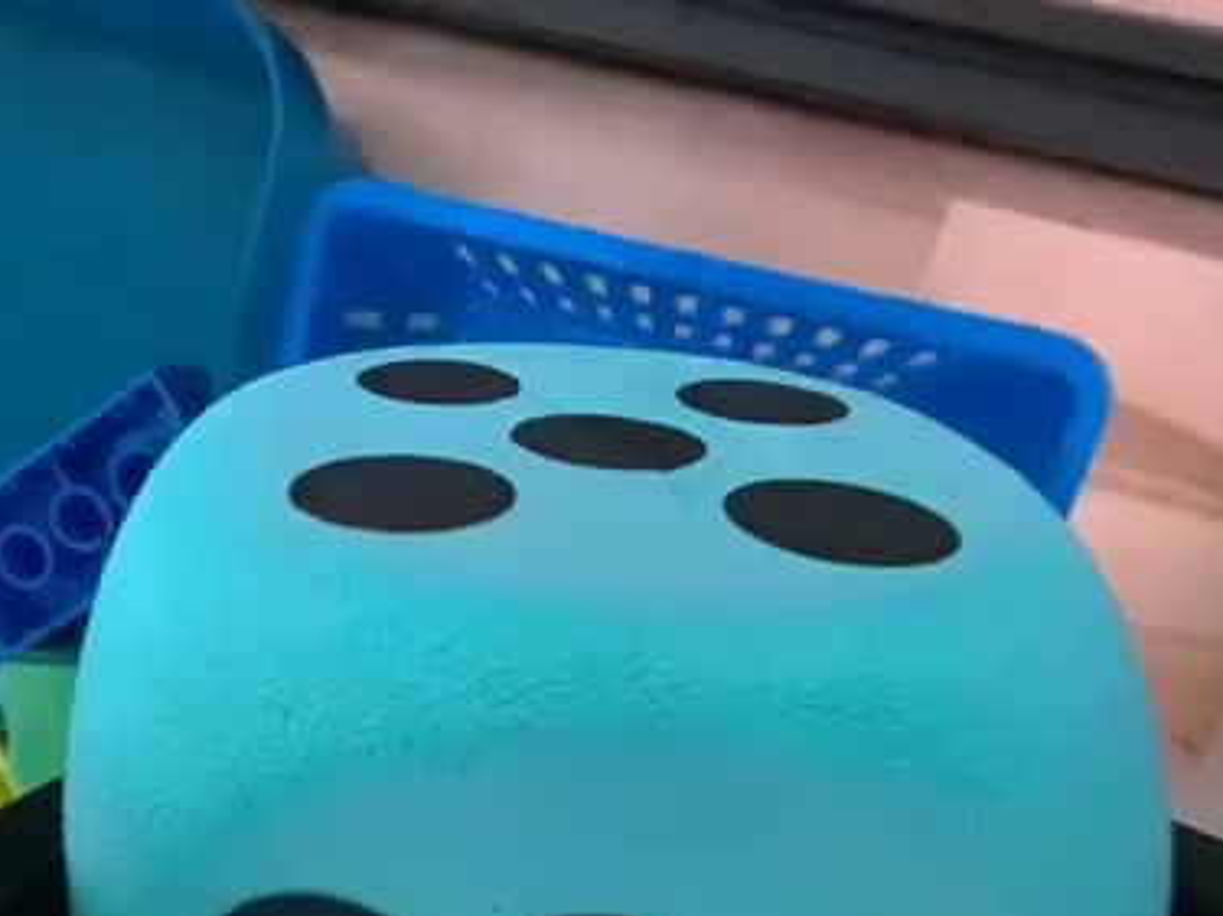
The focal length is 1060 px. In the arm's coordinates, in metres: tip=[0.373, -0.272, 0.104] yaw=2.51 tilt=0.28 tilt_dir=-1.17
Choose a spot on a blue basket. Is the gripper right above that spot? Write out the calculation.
Blue basket: pixel (425, 265)
Going straight down, the gripper lands at: (570, 770)
Offset right in the picture ~ -0.034 m
Offset up in the picture ~ 0.055 m
Picture right, in the arm's axes = (cos(yaw), sin(yaw)) = (cos(2.51), sin(2.51)) = (-0.807, 0.590)
Picture up, in the arm's axes = (-sin(yaw), cos(yaw)) = (-0.590, -0.807)
Move = offset right * picture right + offset up * picture up = -0.034 * (-0.807, 0.590) + 0.055 * (-0.590, -0.807) = (-0.005, -0.064) m
Target = tip + move = (0.373, -0.272) + (-0.005, -0.064) = (0.368, -0.336) m
Distance to move = sqrt((-0.005)**2 + (-0.064)**2) = 0.064 m
Lined up (within 0.02 m)? 0.064 >= 0.02, so no
